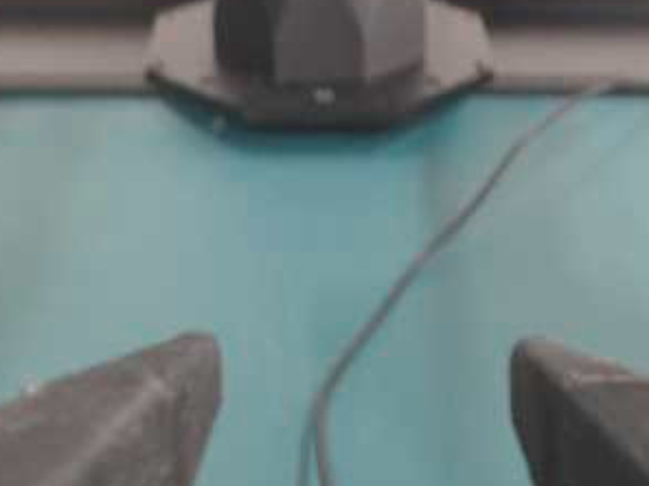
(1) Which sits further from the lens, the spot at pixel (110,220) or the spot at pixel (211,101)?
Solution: spot at pixel (211,101)
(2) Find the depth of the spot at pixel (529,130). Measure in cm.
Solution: 73.0
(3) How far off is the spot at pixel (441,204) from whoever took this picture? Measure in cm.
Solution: 65.3
